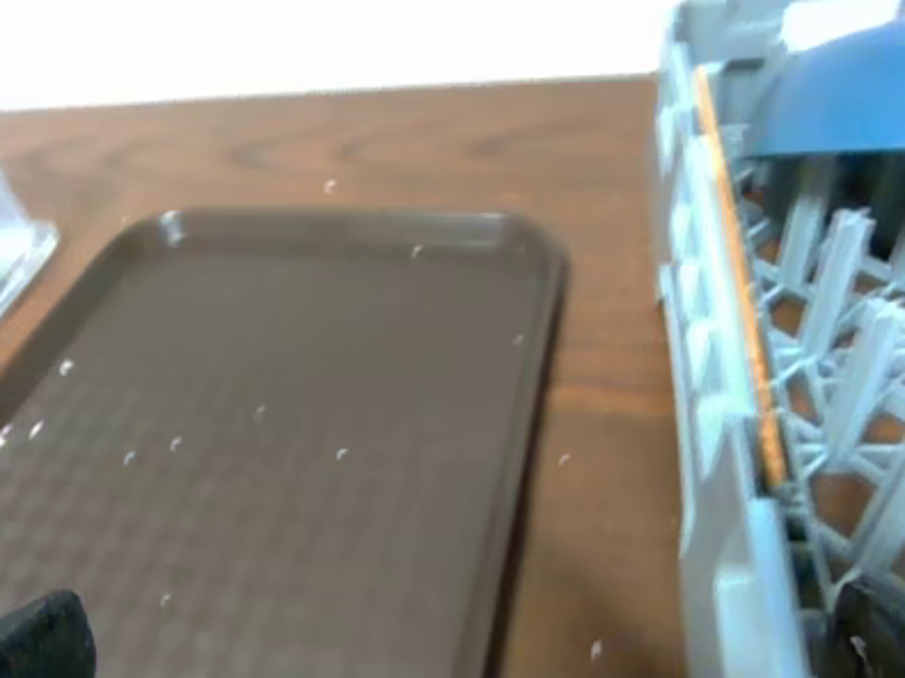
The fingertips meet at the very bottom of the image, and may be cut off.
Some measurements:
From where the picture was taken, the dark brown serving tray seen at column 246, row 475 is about 35.7 centimetres away.
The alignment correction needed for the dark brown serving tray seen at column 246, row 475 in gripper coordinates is 9.7 centimetres to the left and 11.8 centimetres down.
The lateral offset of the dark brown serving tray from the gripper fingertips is 9.7 centimetres to the left.
